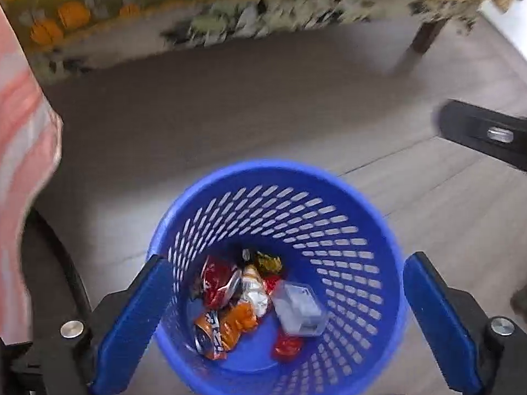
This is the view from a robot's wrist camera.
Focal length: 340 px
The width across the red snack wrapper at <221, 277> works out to 0.049 metres.
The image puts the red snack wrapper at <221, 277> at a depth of 0.435 metres.
